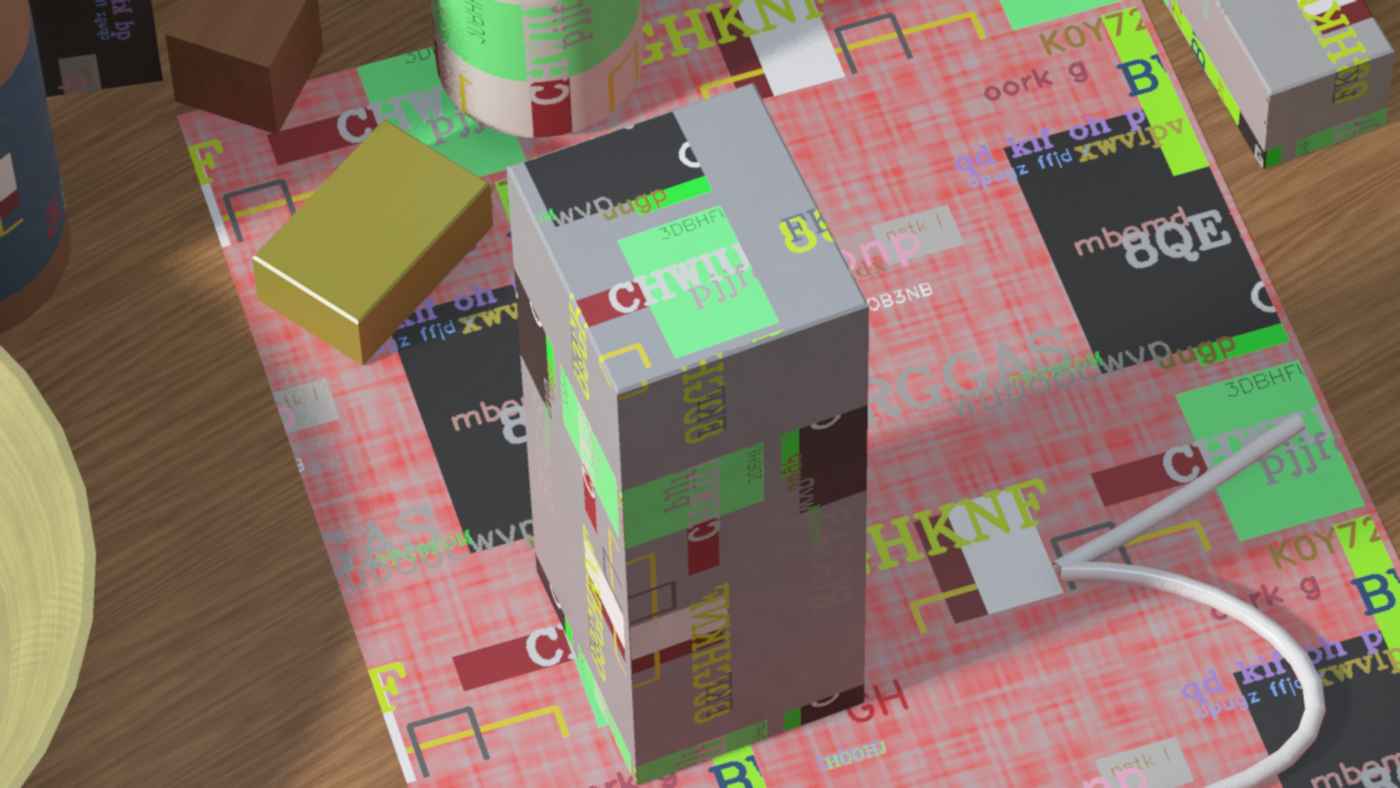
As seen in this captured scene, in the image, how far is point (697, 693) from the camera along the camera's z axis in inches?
62.81

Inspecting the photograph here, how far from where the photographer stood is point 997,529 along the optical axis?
5.467 ft

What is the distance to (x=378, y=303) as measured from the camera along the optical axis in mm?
1685

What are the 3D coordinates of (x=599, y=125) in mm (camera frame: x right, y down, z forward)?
(-29, -78, 1744)

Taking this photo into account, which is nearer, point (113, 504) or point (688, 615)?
point (688, 615)

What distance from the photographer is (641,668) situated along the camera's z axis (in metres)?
1.573

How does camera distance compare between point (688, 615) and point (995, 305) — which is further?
point (995, 305)

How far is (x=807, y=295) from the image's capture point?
1477 millimetres

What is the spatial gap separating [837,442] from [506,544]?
17.2 centimetres

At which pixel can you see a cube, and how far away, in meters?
[244, 57], 1.719 meters

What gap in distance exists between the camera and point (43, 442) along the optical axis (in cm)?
163.9

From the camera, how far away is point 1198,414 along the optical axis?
1.686 metres

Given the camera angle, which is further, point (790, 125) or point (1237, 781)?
point (790, 125)

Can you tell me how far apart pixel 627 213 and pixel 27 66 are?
0.224 metres

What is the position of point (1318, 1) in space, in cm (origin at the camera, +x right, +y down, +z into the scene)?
(17.6, -11.2, 171.8)

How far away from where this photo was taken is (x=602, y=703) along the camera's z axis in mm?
1630

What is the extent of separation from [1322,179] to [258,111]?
306 millimetres

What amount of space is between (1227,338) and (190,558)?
0.297 m
